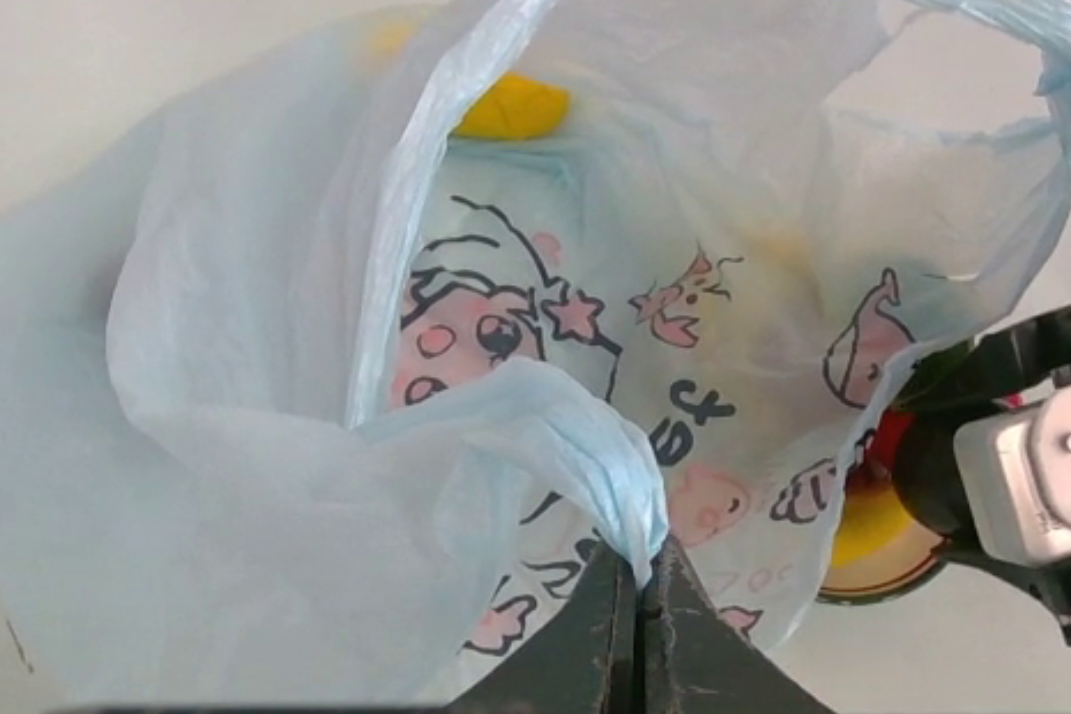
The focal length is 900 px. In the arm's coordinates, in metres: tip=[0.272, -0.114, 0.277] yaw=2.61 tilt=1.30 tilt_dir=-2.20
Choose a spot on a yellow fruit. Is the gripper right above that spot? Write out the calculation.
Yellow fruit: at (510, 109)
Spot straight below the gripper: (443, 710)
Gap right in the picture ≈ 0.001 m
Gap up in the picture ≈ 0.272 m
Picture right, in the arm's axes = (cos(yaw), sin(yaw)) = (cos(2.61), sin(2.61)) = (-0.862, 0.507)
Picture up, in the arm's axes = (-sin(yaw), cos(yaw)) = (-0.507, -0.862)
Move = gap right × picture right + gap up × picture up = 0.001 × (-0.862, 0.507) + 0.272 × (-0.507, -0.862) = (-0.139, -0.234) m
Target = tip + move = (0.272, -0.114) + (-0.139, -0.234) = (0.133, -0.348) m
Distance to move = √((-0.139)² + (-0.234)²) = 0.272 m
Lined up (within 0.02 m)? 0.272 ≥ 0.02, so no
